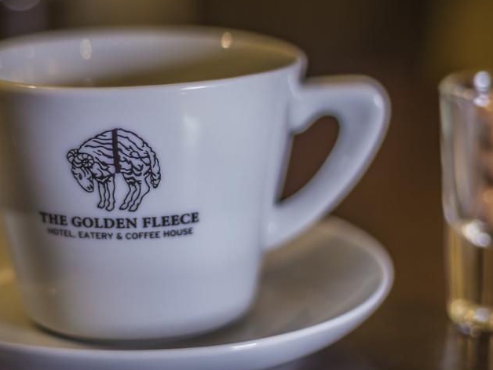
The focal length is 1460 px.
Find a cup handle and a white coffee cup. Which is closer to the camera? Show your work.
Cup handle: at (345, 152), depth ~ 43.8 cm
White coffee cup: at (153, 169), depth ~ 38.9 cm
Depths: 38.9 < 43.8
Answer: white coffee cup
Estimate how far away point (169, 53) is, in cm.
47.0
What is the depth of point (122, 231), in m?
0.40
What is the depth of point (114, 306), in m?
0.41
